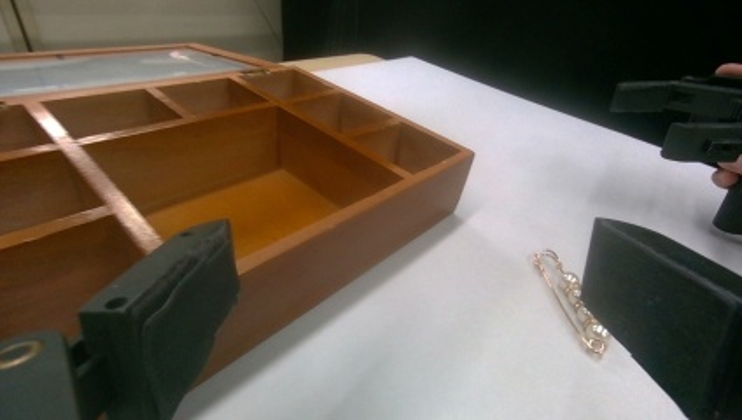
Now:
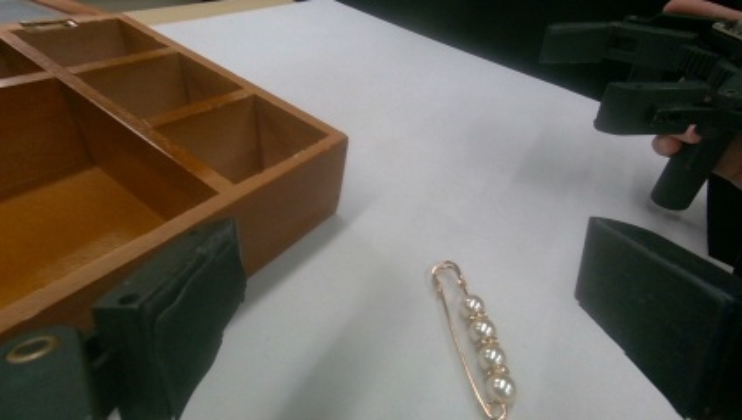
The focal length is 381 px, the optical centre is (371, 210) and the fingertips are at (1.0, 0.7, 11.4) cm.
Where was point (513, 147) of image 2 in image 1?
[587, 178]
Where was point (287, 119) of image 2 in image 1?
[428, 140]
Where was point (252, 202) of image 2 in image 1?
[418, 189]
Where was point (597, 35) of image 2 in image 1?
[659, 91]
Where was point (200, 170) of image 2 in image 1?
[388, 164]
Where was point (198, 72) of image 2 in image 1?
[355, 106]
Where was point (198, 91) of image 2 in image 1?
[350, 120]
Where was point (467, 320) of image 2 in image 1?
[565, 289]
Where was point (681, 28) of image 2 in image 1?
[731, 86]
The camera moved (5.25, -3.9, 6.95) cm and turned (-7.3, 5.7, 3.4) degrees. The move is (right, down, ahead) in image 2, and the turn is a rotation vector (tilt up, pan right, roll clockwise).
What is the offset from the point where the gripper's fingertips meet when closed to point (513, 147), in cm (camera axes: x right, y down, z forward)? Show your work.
In image 1: (587, 178)
Lens distortion: small
Corrected for the turn = (587, 178) rotated by (7.3, -5.7, -3.4) degrees = (540, 120)
Disparity in x = 540 − 513 = 27 px
Pixels from centre = 540 − 371 = 169 px
Depth = (focal length × move right − pixels from centre × move ahead) ÷ disparity = (381 × 5.25 − 169 × 6.95) ÷ 27 = (2000.25 − 1174.55) ÷ 27 = 825.7 ÷ 27 = 30.6 cm
Right of the camera = (x − centre x) × depth ÷ focal length = (513 − 371) × 30.6 ÷ 381 = 11.4 cm
Down from the camera = (y − centre y) × depth ÷ focal length = (147 − 210) × 30.6 ÷ 381 = -5.1 cm
Offset = (right, down, depth) − fingertips = (11.4, -5.1, 30.6) − (1.0, 0.7, 11.4) = (10.4, -5.8, 19.2) cm
If I closed now, would that point be between the fingertips? no
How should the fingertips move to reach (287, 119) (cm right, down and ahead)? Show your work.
In image 1: (428, 140)
Lens distortion: small
Corrected for the turn = (428, 140) rotated by (7.3, -5.7, -3.4) degrees = (385, 87)
Disparity in x = 385 − 287 = 98 px
Pixels from centre = 385 − 371 = 14 px
Depth = (focal length × move right − pixels from centre × move ahead) ÷ disparity = (381 × 5.25 − 14 × 6.95) ÷ 98 = (2000.25 − 97.3) ÷ 98 = 1902.95 ÷ 98 = 19.4 cm
Right of the camera = (x − centre x) × depth ÷ focal length = (287 − 371) × 19.4 ÷ 381 = -4.3 cm
Down from the camera = (y − centre y) × depth ÷ focal length = (119 − 210) × 19.4 ÷ 381 = -4.6 cm
Offset = (right, down, depth) − fingertips = (-4.3, -4.6, 19.4) − (1.0, 0.7, 11.4) = (-5.3, -5.3, 8.0) cm
If I closed now, would that point be between the fingertips? no
